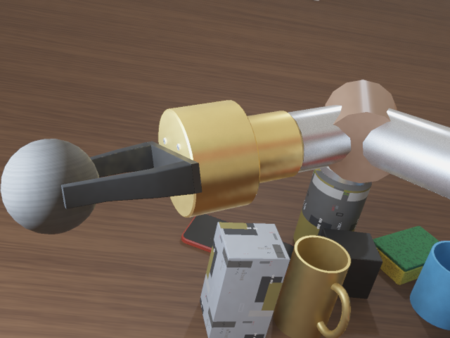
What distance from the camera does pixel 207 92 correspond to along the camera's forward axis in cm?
133.4

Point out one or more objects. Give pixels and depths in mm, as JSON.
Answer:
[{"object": "box", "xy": [242, 279], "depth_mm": 685}, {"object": "sponge", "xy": [404, 253], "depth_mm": 901}]

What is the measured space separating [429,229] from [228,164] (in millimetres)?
698

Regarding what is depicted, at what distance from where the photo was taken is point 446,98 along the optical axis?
158.9 centimetres

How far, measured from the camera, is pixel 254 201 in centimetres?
100.1

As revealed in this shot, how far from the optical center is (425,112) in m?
1.481

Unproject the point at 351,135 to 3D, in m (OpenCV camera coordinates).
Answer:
(0.101, -0.027, 0.487)

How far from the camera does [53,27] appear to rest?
1484mm

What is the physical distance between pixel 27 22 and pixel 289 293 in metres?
1.055

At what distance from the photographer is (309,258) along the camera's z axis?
77.2 cm

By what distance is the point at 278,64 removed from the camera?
156.7 centimetres

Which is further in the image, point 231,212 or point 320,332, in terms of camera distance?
point 231,212

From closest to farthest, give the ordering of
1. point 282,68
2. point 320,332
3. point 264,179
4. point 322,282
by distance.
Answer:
1. point 264,179
2. point 322,282
3. point 320,332
4. point 282,68

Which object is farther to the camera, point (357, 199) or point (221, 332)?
point (357, 199)

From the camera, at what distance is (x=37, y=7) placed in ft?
5.200

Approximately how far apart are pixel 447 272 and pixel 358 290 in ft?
0.389

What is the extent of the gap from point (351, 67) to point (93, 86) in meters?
0.743

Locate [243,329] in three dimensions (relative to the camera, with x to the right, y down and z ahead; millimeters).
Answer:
(22, 191, 729)
